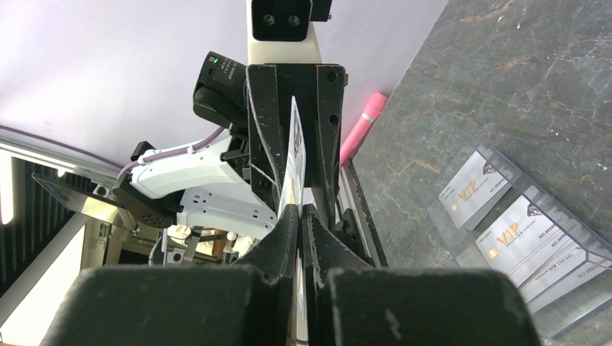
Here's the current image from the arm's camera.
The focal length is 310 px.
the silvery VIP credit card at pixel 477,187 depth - 36 centimetres.
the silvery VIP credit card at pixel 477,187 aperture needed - 8 centimetres.
